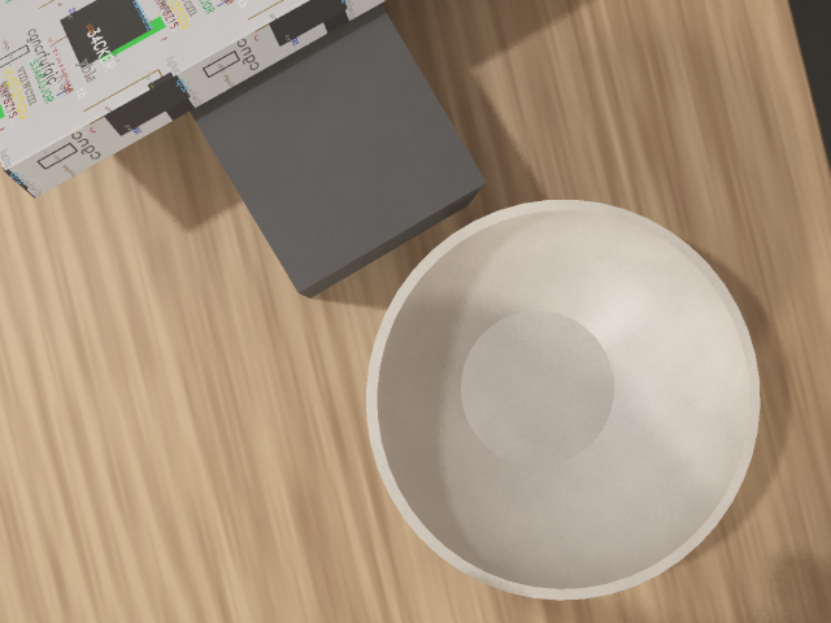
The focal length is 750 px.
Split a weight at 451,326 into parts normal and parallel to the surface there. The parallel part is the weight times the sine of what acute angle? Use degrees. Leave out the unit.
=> 40
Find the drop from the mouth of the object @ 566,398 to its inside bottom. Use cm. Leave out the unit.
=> 3.7
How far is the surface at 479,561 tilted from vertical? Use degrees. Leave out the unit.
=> 14
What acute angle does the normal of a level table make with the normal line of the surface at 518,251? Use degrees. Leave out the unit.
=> 50
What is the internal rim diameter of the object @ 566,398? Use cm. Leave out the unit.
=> 11.3
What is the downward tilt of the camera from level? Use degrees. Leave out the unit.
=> 86
